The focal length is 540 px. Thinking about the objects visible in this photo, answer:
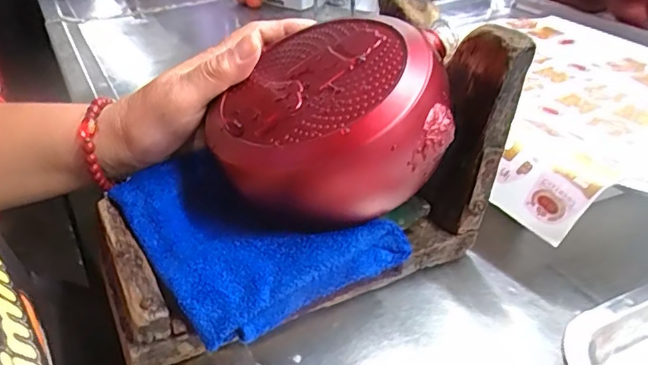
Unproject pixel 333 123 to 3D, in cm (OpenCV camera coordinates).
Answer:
(0.5, -2.9, 26.4)

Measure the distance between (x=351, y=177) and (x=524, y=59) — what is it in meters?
0.114

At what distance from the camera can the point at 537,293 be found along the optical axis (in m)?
0.334

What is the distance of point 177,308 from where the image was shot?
25.9cm

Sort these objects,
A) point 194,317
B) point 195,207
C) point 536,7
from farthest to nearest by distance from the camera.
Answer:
point 536,7
point 195,207
point 194,317

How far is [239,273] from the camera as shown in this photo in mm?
264

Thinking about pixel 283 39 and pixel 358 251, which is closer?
pixel 358 251

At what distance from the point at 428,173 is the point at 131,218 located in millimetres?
172

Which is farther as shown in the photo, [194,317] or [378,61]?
[378,61]

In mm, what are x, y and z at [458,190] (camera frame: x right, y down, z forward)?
(82, 5, 330)

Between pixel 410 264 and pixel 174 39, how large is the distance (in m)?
0.562

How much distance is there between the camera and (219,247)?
0.913ft

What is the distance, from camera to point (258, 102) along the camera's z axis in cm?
30.4

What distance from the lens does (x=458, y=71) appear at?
319 mm

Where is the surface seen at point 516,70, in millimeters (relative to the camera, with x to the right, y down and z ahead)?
(104, -60, 294)

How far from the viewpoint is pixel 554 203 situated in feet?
1.050

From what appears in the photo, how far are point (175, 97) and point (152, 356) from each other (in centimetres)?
14.4

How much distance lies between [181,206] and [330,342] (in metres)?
0.117

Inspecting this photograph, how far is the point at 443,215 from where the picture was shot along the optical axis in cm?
34.1

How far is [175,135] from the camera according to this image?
32.5cm

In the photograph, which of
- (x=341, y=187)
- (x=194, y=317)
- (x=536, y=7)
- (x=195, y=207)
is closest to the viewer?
(x=194, y=317)

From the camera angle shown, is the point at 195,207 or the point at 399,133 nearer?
the point at 399,133

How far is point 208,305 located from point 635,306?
0.734ft
